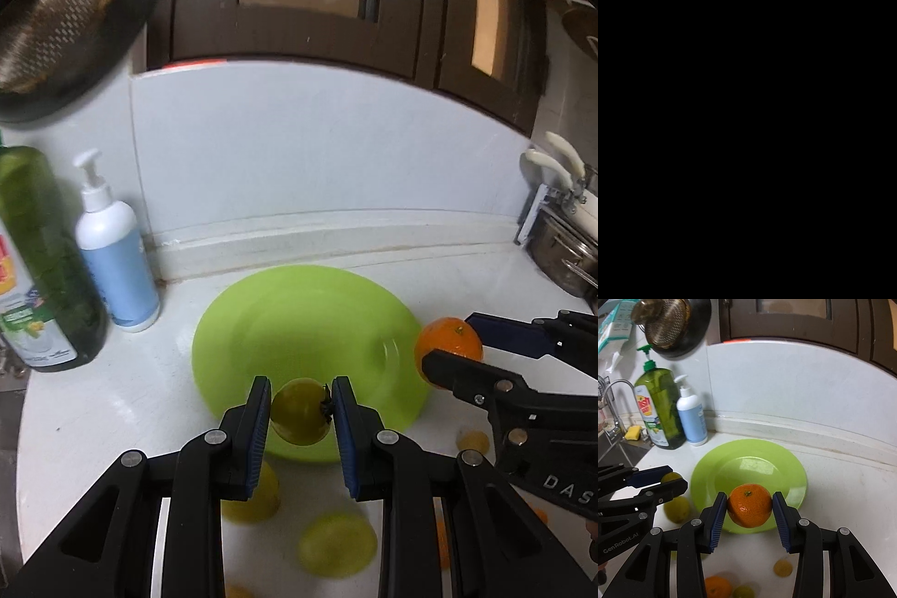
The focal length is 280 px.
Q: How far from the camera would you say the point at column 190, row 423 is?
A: roughly 0.202 meters
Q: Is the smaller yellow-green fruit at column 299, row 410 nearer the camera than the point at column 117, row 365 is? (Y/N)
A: Y
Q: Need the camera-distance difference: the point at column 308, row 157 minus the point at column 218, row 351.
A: roughly 0.057 meters
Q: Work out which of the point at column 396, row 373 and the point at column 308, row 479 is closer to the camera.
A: the point at column 308, row 479
